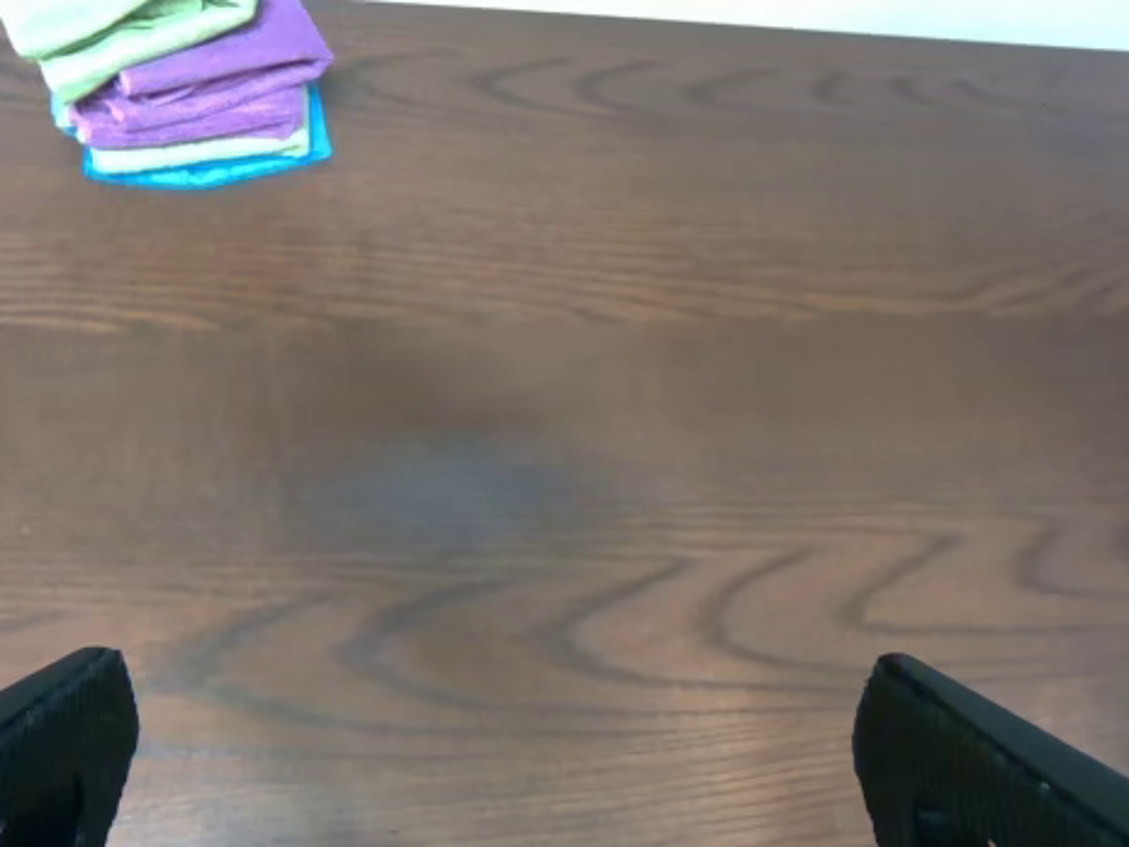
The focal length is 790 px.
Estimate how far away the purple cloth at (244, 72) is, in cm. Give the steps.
Physical span ≈ 13.8 cm
Edges: (145, 145), (312, 23)
Span in the image = √((312 - 145)² + (145 - 23)²) = 207 px
Distance from the camera = focal length · physical span / span in the image = 790 · 13.8 / 207 = 52.7 cm
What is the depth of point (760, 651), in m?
0.47
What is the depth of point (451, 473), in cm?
49.3
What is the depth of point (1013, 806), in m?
0.07
